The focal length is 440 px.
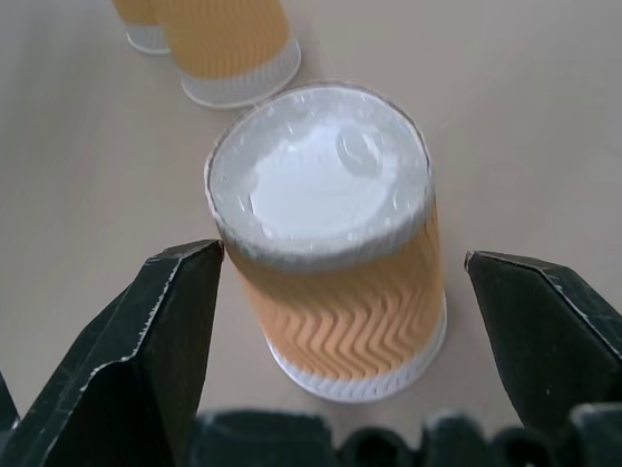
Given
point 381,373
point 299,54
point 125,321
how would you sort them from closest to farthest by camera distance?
1. point 125,321
2. point 381,373
3. point 299,54

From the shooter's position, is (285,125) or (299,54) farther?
(299,54)

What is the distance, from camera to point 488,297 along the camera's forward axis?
96mm

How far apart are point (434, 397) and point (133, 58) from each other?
272 millimetres

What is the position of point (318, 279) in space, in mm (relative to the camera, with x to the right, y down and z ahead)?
(2, 10, 100)

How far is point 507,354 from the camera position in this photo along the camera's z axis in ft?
0.285

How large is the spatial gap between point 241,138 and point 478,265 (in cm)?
6.5

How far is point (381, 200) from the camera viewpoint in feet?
0.320

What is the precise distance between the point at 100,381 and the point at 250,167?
6.3 centimetres

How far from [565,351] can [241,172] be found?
0.250 ft

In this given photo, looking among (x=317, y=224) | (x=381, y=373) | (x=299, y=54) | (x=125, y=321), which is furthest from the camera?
(x=299, y=54)

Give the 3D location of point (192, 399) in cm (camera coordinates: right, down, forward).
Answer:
(-2.0, 2.8, 7.6)

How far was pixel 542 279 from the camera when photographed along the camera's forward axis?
0.243ft

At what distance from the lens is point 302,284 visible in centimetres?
10.2

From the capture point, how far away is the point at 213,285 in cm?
10.2

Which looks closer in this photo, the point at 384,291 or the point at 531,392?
the point at 531,392

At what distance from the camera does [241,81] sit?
23.1 cm

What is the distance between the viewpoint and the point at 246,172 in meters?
0.107

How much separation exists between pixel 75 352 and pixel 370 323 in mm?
74

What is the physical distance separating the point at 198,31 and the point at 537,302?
0.193m

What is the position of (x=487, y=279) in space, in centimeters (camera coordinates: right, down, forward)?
(3.9, 1.0, 9.7)

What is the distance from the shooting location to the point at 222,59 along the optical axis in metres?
0.219

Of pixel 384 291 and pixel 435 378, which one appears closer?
pixel 384 291
